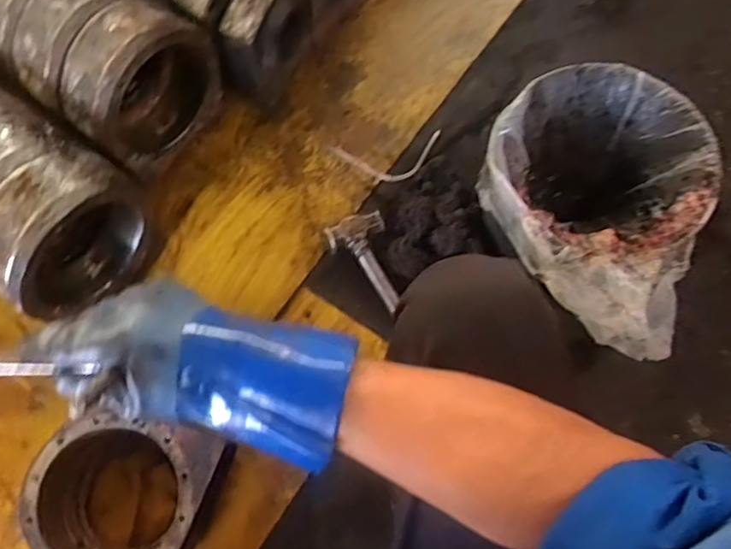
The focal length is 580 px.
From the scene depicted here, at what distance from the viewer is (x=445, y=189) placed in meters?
0.983

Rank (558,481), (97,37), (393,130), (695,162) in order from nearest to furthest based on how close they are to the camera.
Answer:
1. (558,481)
2. (97,37)
3. (695,162)
4. (393,130)

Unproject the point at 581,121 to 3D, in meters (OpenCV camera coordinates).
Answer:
(0.337, -0.238, 0.944)

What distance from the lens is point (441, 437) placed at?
0.363 m

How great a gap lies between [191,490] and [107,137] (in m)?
0.500

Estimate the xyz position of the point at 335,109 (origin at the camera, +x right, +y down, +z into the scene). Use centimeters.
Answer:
(-5.5, -28.9, 103.1)

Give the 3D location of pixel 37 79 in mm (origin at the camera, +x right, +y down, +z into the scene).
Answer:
(-471, -278, 815)

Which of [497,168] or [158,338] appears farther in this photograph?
[497,168]

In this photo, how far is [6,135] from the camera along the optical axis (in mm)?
728

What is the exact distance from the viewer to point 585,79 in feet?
2.902

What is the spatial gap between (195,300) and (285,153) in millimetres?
645

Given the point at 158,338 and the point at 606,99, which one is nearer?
the point at 158,338

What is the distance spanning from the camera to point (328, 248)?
931mm

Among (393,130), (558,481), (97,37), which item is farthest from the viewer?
(393,130)

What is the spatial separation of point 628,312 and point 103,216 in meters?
0.777

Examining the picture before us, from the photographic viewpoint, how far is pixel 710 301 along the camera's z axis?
940mm

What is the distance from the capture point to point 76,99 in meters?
0.795

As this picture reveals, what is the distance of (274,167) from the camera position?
1000 mm

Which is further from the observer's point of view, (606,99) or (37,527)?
(606,99)

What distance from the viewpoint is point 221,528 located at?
0.791m

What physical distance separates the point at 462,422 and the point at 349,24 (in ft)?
3.069

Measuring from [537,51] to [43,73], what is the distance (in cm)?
85.6

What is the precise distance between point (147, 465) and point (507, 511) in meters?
0.634
